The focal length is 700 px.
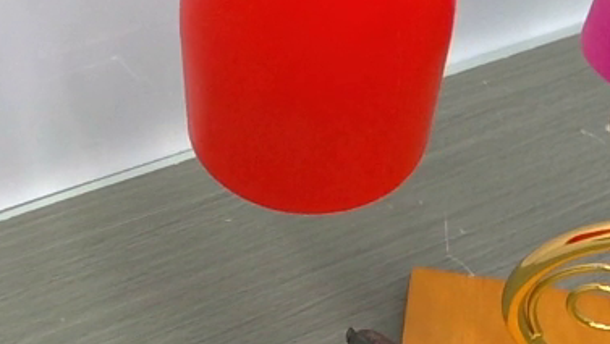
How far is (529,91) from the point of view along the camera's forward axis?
0.594 meters

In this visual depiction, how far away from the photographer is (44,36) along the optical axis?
0.445 m

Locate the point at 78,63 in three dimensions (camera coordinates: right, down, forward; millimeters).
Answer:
(-154, -75, 469)

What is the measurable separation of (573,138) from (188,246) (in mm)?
290

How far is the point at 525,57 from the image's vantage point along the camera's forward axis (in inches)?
24.57

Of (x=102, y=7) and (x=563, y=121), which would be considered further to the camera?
(x=563, y=121)

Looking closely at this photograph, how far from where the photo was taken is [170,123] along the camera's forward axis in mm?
536

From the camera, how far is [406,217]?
1.615 feet

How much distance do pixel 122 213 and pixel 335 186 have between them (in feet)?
1.032

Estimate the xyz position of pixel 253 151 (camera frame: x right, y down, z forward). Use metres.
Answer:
(-0.015, -0.006, 0.201)

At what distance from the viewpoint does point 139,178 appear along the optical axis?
0.516 metres

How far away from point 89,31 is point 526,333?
0.326 meters

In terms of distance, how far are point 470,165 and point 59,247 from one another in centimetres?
29.6

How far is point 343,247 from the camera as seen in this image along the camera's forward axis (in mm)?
472

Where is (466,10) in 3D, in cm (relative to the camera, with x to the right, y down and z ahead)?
(12.4, -12.6, 60.9)

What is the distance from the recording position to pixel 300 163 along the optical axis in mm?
200

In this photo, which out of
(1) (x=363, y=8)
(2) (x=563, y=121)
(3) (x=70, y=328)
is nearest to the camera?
(1) (x=363, y=8)

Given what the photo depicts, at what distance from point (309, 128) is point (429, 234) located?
304 mm

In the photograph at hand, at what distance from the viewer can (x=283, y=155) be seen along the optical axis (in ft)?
0.654

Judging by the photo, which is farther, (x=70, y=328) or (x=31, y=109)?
(x=31, y=109)

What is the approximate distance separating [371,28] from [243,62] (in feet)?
0.107

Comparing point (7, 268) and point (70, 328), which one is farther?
point (7, 268)

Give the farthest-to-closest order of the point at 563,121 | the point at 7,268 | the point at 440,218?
the point at 563,121
the point at 440,218
the point at 7,268
